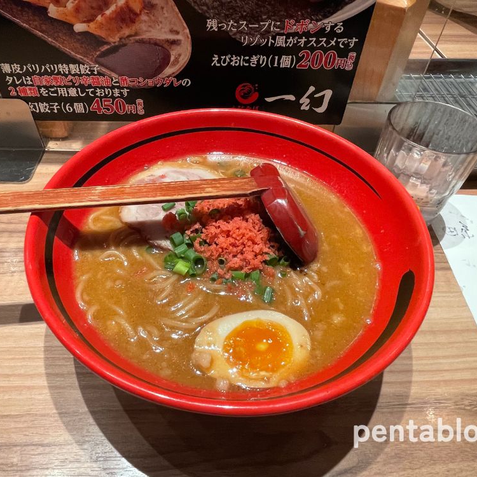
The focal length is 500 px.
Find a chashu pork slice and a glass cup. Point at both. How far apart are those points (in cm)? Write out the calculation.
Chashu pork slice: at (154, 211), depth ~ 30.4 cm
Glass cup: at (431, 151), depth ~ 30.1 cm
Offset in the image plane ~ 17.2 cm
Depth offset = 30.4 - 30.1 = 0.3 cm
Straight-line distance = sqrt(offset in the image plane**2 + depth offset**2) = sqrt(17.2**2 + 0.3**2) = 17.2 cm
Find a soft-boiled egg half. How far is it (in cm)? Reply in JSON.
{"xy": [252, 348], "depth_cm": 24.1}
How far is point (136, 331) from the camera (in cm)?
25.2
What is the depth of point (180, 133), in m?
0.319
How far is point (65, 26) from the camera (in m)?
0.293
